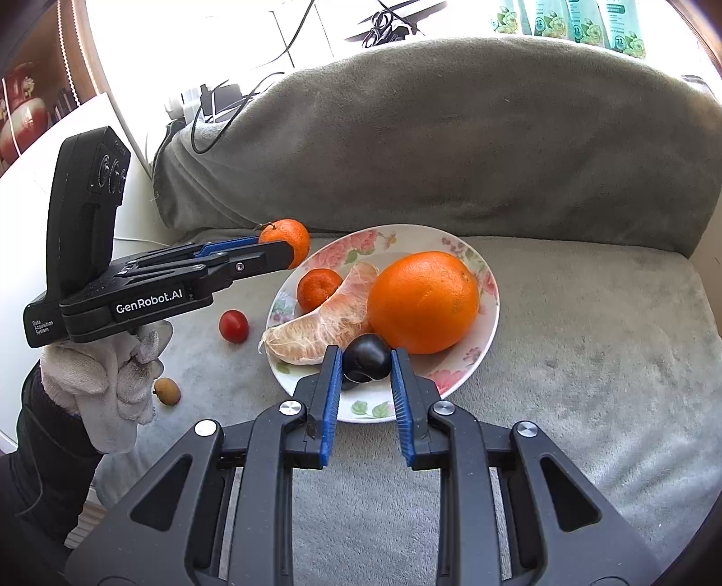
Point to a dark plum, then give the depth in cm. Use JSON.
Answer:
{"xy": [368, 361], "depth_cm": 11.5}

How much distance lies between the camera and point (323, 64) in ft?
0.608

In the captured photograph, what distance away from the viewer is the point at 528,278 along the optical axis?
8.24 inches

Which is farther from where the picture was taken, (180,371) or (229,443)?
(180,371)

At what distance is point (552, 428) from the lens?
12.6 centimetres

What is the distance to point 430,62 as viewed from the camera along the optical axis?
0.156 meters

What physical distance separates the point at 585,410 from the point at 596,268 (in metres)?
0.135

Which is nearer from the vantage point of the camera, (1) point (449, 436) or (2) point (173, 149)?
(1) point (449, 436)

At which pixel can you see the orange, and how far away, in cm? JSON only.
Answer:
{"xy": [423, 301], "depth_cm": 14.8}

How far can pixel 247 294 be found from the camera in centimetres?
30.2

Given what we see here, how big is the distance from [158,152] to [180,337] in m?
0.311

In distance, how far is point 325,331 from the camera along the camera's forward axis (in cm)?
18.7

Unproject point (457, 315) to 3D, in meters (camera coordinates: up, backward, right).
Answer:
(-0.017, -0.146, 0.052)

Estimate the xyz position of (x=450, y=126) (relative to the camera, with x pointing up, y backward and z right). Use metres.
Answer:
(0.128, -0.192, 0.071)

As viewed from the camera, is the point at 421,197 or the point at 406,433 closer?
the point at 406,433

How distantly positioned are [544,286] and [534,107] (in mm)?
147

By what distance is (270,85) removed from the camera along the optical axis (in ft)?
0.673

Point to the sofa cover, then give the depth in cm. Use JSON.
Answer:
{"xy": [587, 361], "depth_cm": 14.4}

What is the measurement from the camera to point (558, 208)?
20.5 centimetres

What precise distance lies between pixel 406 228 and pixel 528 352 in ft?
0.492
